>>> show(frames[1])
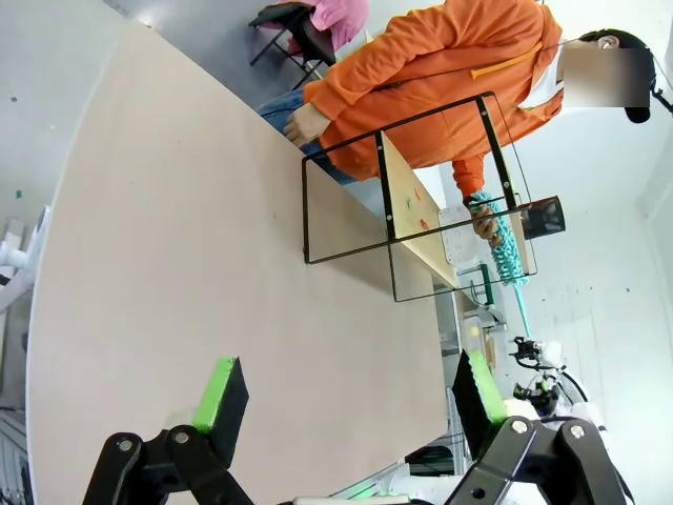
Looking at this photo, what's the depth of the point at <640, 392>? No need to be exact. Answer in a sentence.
The point at <640, 392> sits about 2531 millimetres away.
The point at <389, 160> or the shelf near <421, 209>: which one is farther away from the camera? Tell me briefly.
The shelf near <421, 209>, I'd say.
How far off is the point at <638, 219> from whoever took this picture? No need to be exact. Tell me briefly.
Around 2990 millimetres.
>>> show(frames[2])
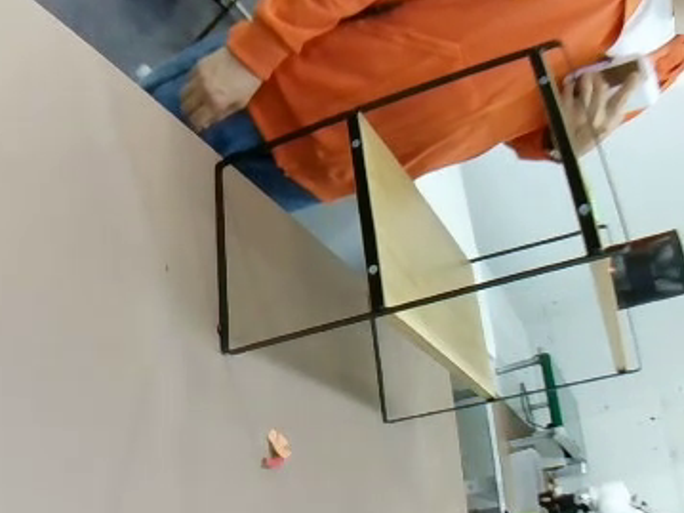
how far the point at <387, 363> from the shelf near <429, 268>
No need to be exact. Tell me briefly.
353 millimetres
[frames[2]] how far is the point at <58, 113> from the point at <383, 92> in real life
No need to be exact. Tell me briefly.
About 397 millimetres apart.
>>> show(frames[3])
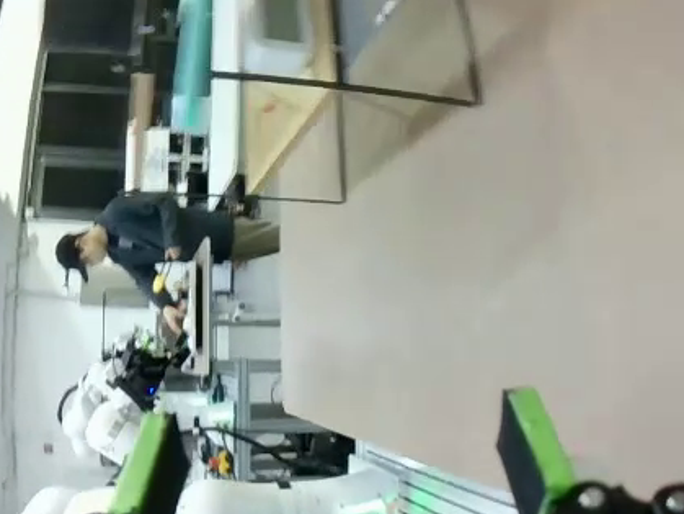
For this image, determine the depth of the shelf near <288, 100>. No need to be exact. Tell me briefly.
653 millimetres, roughly.
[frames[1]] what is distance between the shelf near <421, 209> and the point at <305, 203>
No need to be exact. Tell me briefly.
Looks like 215 millimetres.
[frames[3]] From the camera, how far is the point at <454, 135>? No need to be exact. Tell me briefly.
Roughly 624 millimetres.
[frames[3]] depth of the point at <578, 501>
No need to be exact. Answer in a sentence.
The camera is 91 millimetres from the point at <578, 501>.
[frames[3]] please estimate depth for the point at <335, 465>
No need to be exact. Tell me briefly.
Maybe 2618 millimetres.
